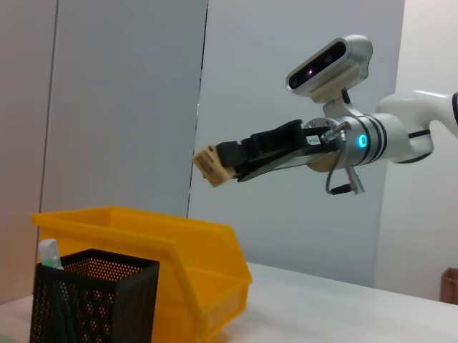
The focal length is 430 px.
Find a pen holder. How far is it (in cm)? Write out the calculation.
Position in the image: (93, 303)
Opposite edges: (33, 296), (156, 296)
Span in the image = 156 - 33 = 123 px
Real span ~ 9.7 cm
Distance = focal length * real span / span in the image = 430 * 9.7 / 123 = 33.9 cm
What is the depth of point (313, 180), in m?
0.908
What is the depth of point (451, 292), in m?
2.296
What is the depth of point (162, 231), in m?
0.566
